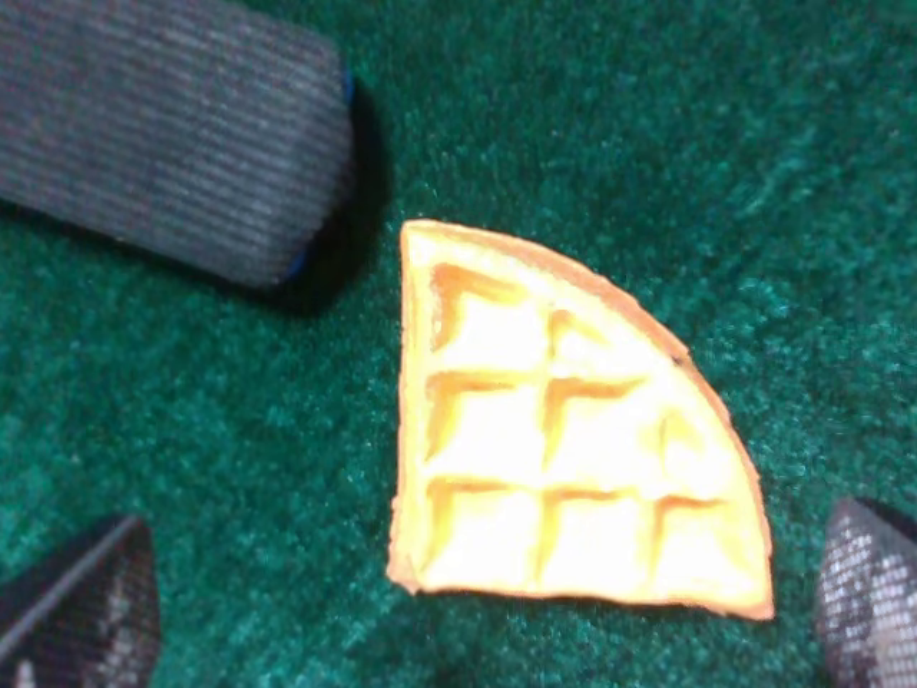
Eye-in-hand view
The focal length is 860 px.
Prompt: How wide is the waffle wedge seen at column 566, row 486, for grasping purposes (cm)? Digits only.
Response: 7.2

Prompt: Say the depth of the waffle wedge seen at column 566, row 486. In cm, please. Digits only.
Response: 18.0

